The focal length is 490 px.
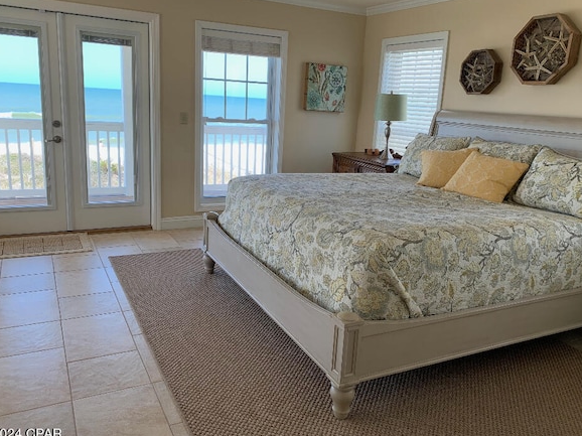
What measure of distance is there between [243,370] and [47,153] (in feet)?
10.1

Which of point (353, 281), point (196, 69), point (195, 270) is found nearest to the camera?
point (353, 281)

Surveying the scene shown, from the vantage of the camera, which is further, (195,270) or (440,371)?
(195,270)

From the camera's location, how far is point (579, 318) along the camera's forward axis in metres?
2.85

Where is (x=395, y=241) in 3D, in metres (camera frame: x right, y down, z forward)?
(0.47, 0.10, 2.18)

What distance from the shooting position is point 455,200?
3.13 meters

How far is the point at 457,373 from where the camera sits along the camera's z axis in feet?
8.58

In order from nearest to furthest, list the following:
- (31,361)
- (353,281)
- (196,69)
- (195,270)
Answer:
1. (353,281)
2. (31,361)
3. (195,270)
4. (196,69)

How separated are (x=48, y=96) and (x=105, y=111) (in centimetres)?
49

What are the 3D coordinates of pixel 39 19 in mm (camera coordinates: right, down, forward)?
(-2139, -1691, 4198)

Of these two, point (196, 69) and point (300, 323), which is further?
point (196, 69)

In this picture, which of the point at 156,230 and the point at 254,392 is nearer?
the point at 254,392

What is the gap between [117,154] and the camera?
484 cm

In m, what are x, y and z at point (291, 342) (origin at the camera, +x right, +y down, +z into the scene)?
(0.00, 0.73, 2.88)

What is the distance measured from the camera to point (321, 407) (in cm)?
229

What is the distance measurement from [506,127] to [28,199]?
4.23m

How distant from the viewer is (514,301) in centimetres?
252

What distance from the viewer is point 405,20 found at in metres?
4.92

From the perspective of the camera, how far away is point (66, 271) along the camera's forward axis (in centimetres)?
380

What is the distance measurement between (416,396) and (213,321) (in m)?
1.32

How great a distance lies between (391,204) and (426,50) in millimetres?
2499

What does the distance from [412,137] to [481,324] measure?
2.94 meters

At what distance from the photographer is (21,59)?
4232 mm
